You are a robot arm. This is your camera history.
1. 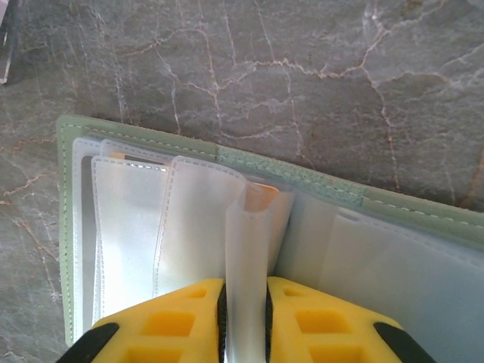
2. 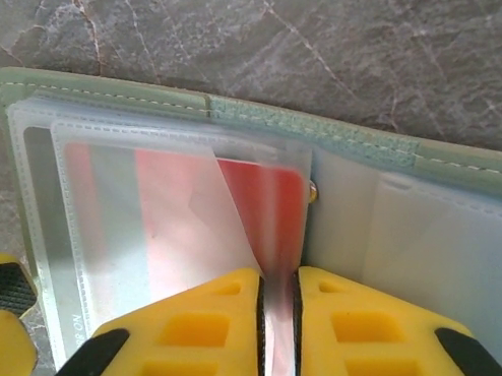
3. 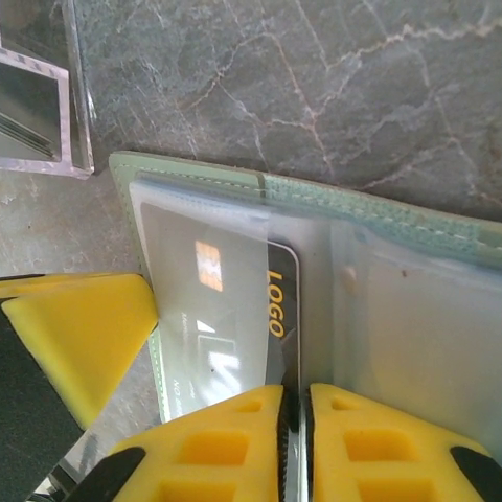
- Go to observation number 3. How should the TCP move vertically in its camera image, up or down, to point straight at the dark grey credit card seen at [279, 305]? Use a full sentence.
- It has to go up to point at the dark grey credit card seen at [279, 305].
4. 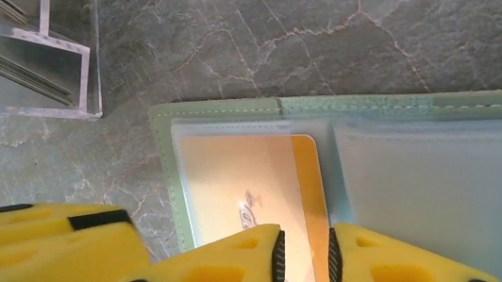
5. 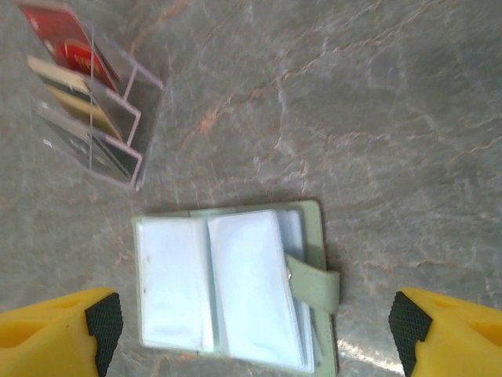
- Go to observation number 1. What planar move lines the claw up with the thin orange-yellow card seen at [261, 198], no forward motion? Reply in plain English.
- Needs 4 mm right and 33 mm up to point at the thin orange-yellow card seen at [261, 198].
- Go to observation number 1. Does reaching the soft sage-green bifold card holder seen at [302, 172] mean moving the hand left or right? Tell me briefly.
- Right, that's it.
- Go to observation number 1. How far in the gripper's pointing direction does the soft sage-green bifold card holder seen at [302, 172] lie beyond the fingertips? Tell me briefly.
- 5 mm forward.
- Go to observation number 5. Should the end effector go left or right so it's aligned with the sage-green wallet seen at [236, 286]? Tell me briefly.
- I'm going with left.
